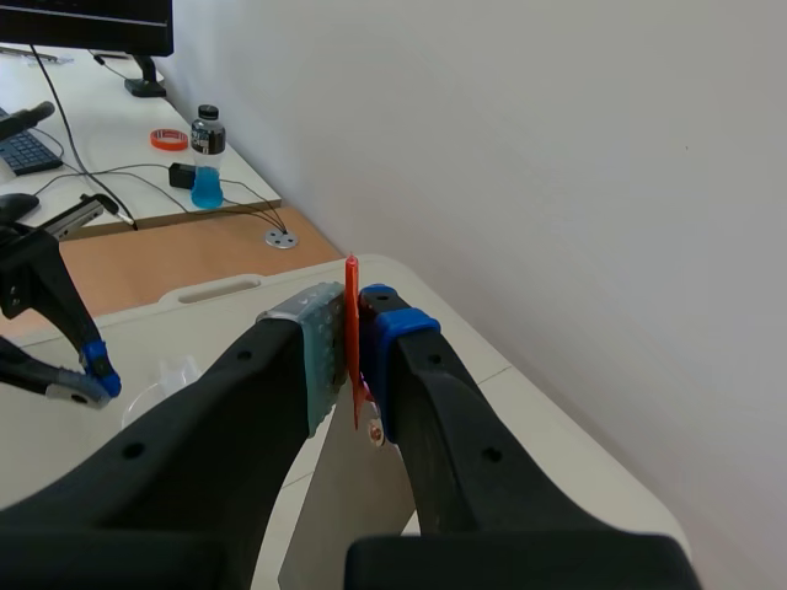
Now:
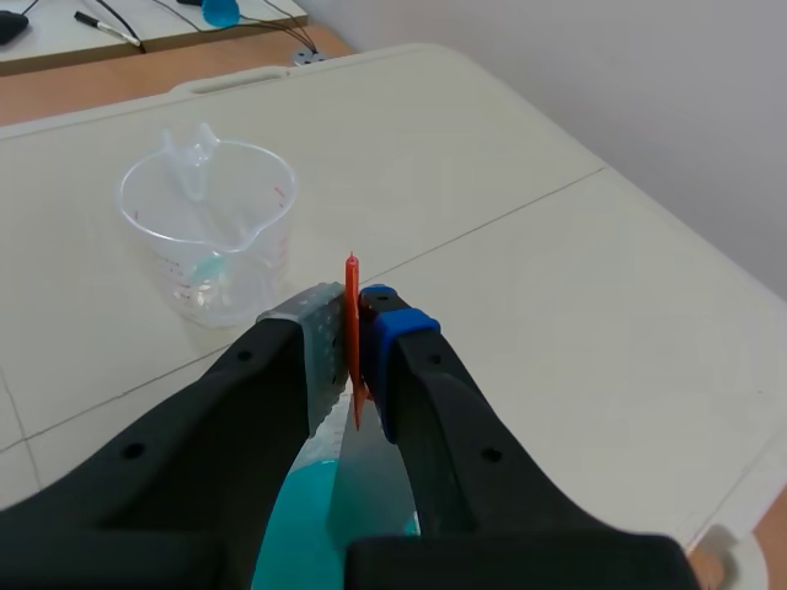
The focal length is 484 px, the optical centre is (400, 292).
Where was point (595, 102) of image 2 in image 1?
[510, 302]
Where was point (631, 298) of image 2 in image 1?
hidden
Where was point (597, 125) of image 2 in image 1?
[512, 320]
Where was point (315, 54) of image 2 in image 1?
[285, 235]
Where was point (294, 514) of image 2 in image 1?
out of view
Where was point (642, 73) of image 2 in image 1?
[542, 286]
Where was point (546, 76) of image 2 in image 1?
[472, 277]
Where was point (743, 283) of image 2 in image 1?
[616, 471]
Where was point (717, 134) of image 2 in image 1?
[599, 339]
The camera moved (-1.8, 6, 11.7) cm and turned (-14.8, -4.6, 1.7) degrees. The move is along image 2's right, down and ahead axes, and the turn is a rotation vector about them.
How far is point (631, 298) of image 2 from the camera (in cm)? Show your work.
Match in image 1: hidden, so can't triangulate
Depth by eye ≈ 39.1 cm
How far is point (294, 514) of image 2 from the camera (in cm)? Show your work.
Match in image 1: out of view, so can't triangulate
Depth by eye ≈ 23.7 cm
